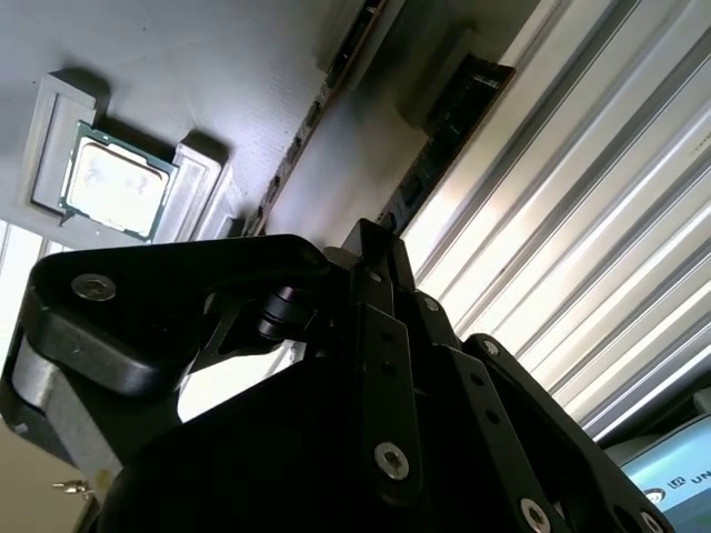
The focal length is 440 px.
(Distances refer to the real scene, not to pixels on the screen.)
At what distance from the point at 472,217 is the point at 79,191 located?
0.540 feet

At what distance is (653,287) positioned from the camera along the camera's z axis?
0.23 metres

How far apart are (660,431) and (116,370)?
32.9cm

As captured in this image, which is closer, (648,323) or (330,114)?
(330,114)

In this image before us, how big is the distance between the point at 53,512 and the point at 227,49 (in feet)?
1.65

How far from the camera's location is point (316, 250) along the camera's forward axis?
0.382 feet

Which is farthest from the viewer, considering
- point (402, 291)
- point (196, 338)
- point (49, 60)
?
point (49, 60)

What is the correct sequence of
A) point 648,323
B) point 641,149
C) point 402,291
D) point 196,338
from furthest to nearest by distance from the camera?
point 648,323 → point 641,149 → point 402,291 → point 196,338

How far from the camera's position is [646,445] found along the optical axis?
0.26 m

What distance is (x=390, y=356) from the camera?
0.276 feet

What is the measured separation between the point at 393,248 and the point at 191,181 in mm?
87

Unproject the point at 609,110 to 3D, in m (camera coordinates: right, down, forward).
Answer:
(0.106, -0.065, 0.181)

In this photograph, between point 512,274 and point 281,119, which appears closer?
point 281,119

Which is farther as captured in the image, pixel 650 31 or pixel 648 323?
pixel 648 323

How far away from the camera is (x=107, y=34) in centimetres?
15.2

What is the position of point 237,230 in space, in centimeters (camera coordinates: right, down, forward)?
(-5.1, -1.5, 19.0)

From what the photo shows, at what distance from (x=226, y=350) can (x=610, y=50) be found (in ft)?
0.59

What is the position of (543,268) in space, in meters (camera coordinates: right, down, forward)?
(0.095, 0.001, 0.219)

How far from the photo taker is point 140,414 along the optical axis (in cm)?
6.8

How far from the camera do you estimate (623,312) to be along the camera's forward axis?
0.24 m

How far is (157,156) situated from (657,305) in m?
0.26

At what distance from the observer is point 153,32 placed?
0.15m

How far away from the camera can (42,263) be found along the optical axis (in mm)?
72
